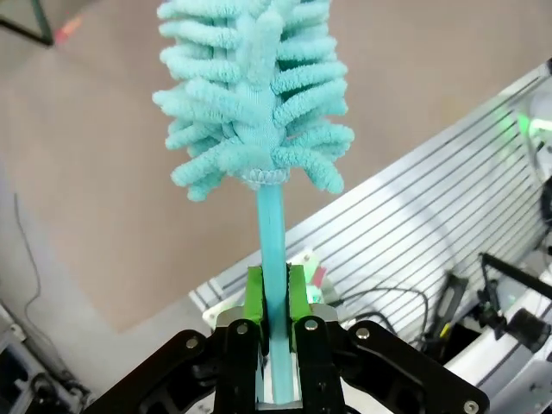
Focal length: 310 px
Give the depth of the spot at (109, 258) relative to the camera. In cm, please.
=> Roughly 38.1 centimeters.
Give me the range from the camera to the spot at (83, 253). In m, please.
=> About 0.373 meters.
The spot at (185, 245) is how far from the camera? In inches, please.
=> I'd say 15.5 inches.
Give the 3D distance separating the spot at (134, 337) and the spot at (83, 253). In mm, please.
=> About 1204 millimeters.
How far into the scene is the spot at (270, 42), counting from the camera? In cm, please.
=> Estimated at 8.8 centimeters.
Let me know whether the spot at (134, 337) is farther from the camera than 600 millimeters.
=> yes
